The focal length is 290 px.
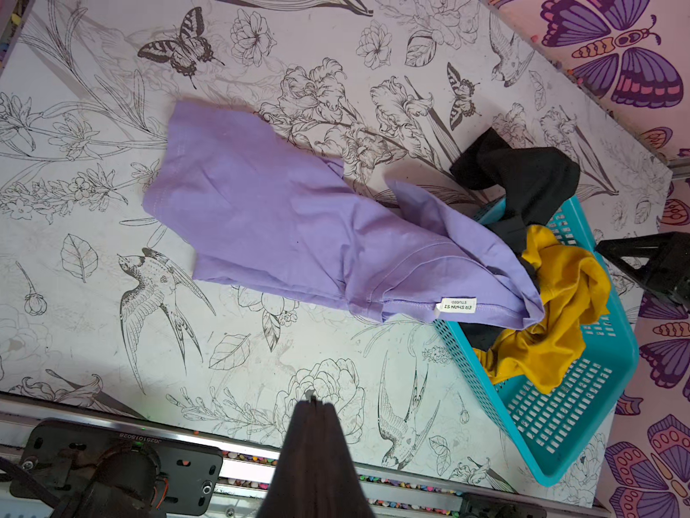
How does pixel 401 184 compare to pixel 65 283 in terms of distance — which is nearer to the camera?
pixel 65 283

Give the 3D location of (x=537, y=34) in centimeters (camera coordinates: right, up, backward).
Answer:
(33.2, 36.7, -53.7)

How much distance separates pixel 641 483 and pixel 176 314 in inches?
35.71

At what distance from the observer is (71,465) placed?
27.3 cm

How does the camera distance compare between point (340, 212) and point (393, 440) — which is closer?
point (340, 212)

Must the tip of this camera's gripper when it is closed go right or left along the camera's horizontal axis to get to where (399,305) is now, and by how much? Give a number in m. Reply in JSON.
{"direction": "right", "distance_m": 0.075}

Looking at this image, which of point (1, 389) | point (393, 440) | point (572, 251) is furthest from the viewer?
point (393, 440)

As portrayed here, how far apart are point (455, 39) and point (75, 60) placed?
51.5 cm

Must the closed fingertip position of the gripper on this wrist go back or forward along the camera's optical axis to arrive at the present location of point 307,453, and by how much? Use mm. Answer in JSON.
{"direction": "back", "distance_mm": 24}

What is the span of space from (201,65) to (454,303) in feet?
1.309

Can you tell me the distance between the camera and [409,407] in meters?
0.460

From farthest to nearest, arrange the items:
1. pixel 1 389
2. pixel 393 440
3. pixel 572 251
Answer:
pixel 393 440 > pixel 572 251 > pixel 1 389

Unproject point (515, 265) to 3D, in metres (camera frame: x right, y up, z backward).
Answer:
(0.194, -0.006, -0.356)

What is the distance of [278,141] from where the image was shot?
35.1 centimetres

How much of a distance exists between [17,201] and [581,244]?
698 mm

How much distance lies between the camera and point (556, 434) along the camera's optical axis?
46.9cm

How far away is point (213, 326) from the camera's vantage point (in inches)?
13.57

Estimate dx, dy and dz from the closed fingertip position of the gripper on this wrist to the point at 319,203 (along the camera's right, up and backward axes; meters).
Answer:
(-0.024, 0.113, -0.262)

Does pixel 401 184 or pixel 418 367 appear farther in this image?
pixel 418 367

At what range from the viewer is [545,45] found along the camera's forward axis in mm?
553

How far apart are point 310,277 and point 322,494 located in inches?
12.27

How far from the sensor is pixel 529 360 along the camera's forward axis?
42.3cm

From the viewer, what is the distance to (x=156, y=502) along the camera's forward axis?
0.308 m

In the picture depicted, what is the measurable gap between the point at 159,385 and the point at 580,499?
0.796 metres

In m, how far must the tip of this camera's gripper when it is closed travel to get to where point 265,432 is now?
0.336

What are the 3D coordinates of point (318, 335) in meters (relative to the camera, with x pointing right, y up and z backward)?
(-0.038, -0.098, -0.400)

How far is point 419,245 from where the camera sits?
1.173 ft
